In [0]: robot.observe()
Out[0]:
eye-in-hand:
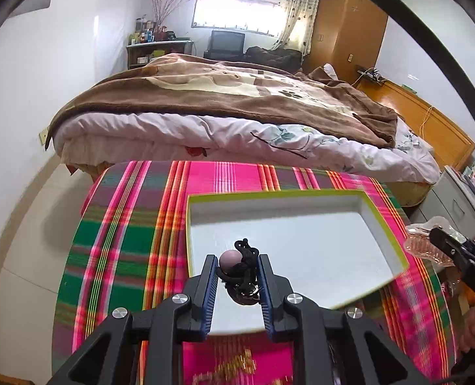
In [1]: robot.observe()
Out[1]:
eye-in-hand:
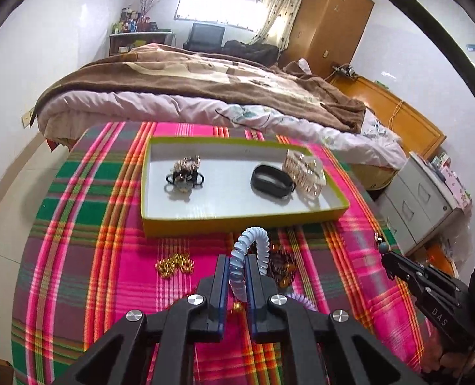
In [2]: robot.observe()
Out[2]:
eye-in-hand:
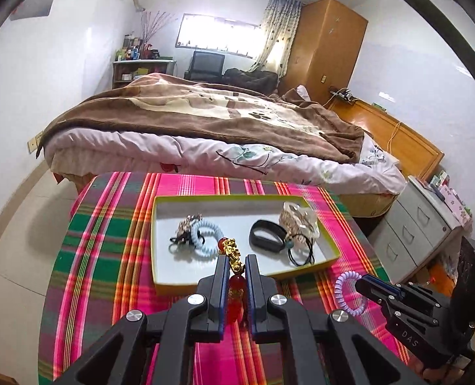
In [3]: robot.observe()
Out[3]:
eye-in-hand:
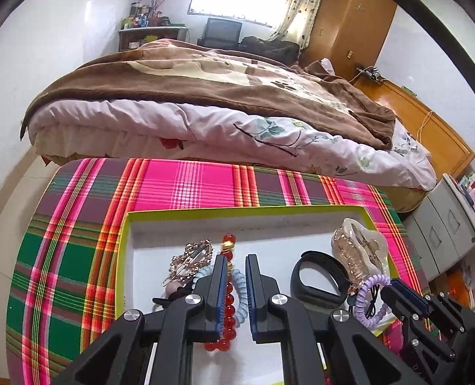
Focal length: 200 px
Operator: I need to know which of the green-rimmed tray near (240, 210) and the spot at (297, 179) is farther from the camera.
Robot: the spot at (297, 179)
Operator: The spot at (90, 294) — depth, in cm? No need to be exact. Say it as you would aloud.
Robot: twelve centimetres
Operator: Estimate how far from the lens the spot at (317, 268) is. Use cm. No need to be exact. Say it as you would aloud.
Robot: nineteen centimetres
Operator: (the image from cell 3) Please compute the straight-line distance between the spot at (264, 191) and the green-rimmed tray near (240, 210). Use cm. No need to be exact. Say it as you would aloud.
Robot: eight centimetres
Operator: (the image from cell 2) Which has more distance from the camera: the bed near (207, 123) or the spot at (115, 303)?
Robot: the bed near (207, 123)
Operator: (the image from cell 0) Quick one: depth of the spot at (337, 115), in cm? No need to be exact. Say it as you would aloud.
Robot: ninety-two centimetres
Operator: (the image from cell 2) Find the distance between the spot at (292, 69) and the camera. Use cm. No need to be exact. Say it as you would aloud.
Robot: two hundred seventeen centimetres
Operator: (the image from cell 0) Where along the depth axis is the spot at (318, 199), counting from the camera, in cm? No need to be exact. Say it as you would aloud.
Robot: twenty-eight centimetres
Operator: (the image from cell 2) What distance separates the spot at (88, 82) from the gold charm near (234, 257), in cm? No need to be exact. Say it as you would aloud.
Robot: two hundred twenty-two centimetres
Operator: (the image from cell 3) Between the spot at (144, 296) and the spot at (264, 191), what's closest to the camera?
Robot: the spot at (144, 296)
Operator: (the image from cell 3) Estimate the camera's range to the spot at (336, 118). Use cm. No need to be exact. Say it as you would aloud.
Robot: seventy-nine centimetres
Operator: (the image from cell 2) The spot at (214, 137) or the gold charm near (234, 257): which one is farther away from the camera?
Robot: the spot at (214, 137)
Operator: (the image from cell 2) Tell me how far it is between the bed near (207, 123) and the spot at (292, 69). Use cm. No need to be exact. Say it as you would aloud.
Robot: two hundred five centimetres
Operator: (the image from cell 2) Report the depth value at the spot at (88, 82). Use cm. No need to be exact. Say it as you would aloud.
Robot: one hundred thirty-four centimetres
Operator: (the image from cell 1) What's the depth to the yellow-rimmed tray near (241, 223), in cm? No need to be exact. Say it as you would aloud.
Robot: twenty-one centimetres
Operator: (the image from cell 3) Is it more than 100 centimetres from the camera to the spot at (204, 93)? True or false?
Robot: false
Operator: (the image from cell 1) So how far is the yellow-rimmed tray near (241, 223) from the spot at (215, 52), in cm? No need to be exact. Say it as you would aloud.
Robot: two hundred seventy centimetres
